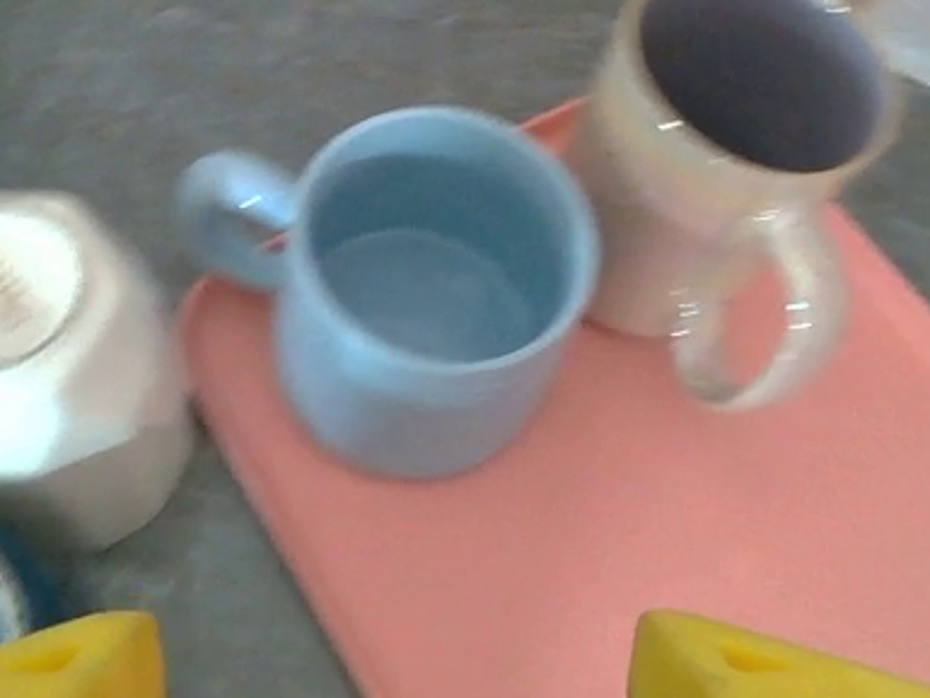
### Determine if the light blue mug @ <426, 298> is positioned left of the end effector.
No

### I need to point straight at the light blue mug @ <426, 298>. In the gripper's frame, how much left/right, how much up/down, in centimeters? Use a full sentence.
The sideways and vertical offset from the gripper's axis to the light blue mug @ <426, 298> is 1.1 centimeters right and 8.2 centimeters down.

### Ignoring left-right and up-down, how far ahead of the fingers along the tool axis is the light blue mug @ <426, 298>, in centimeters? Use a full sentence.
The approach-axis offset between the TCP and the light blue mug @ <426, 298> is 25.2 centimeters.

